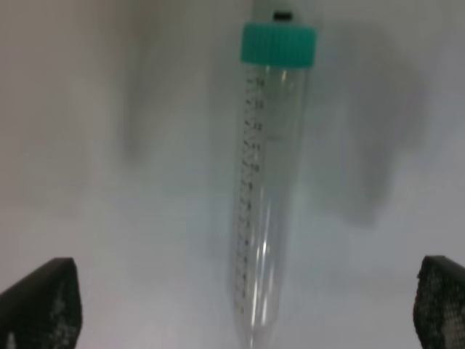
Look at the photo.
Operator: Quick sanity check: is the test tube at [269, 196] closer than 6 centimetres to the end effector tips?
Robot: yes
